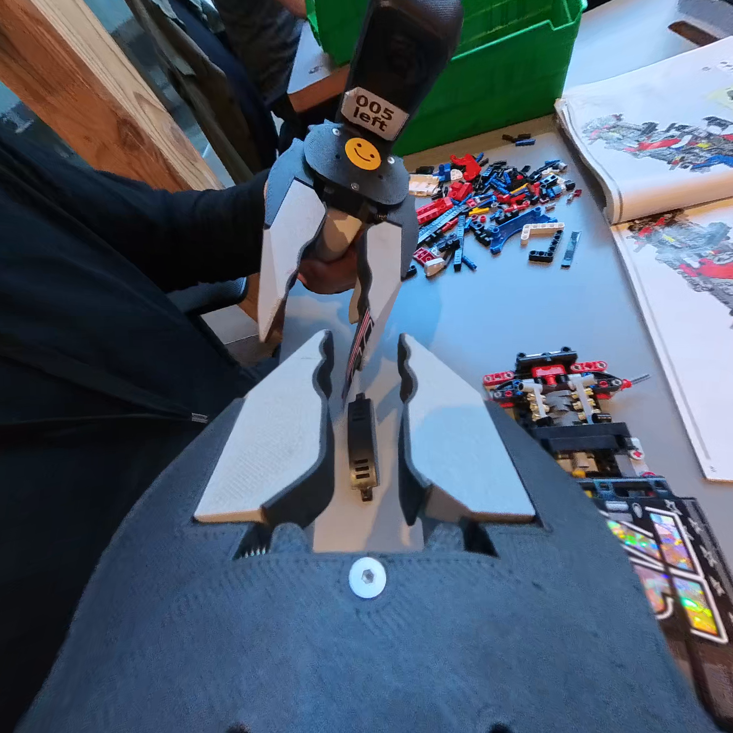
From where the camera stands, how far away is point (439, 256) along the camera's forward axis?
14.50 inches

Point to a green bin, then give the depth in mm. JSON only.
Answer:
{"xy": [496, 79], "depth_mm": 397}

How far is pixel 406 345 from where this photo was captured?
124 millimetres

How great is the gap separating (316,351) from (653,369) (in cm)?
27.4

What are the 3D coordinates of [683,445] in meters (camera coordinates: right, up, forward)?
(0.220, -0.055, 0.214)

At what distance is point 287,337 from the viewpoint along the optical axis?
40.4 centimetres

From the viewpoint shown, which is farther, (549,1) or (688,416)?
(549,1)

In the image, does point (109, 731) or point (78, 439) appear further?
point (78, 439)

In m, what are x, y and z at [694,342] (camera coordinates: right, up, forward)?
(0.253, 0.018, 0.238)

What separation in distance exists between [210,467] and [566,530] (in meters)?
0.077

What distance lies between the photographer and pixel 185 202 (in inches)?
14.67

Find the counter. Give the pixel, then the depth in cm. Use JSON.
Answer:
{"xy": [496, 309], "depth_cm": 31.5}

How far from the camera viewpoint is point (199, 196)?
0.370 meters

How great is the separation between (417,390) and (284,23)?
1.507 metres

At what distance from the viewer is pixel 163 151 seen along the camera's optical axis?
0.748m

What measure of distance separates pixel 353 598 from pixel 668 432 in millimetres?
278

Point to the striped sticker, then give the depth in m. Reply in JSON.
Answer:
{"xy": [357, 353], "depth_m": 0.183}

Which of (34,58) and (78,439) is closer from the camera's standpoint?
(78,439)

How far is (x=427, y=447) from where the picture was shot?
7.8 cm

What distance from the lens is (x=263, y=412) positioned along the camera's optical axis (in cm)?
8.9

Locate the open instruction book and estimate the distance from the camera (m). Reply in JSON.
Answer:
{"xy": [674, 139], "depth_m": 0.309}
